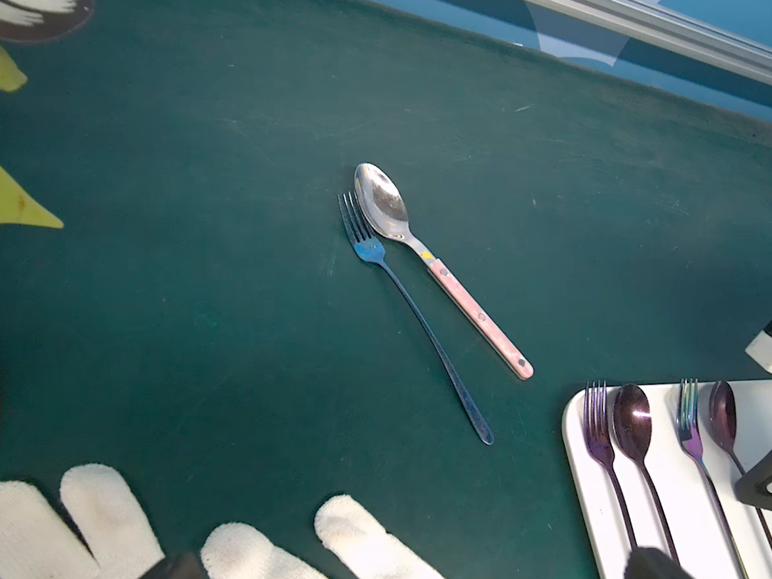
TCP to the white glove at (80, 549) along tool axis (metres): 0.078
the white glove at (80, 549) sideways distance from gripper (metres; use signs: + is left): 0.162
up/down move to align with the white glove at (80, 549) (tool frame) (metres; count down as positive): 0.110
